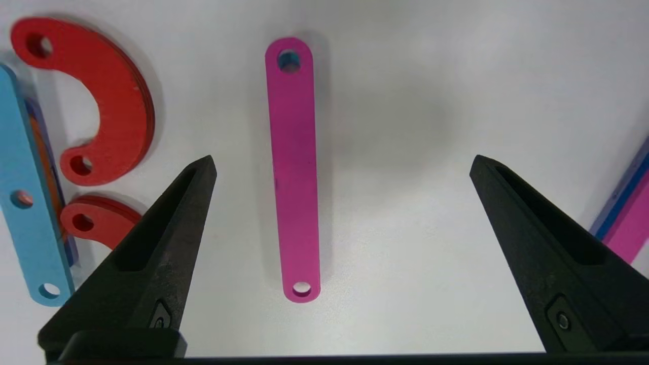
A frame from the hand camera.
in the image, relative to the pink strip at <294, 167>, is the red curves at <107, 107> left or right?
Left
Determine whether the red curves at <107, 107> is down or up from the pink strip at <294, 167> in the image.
Up
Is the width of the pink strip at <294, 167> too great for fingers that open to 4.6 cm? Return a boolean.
False
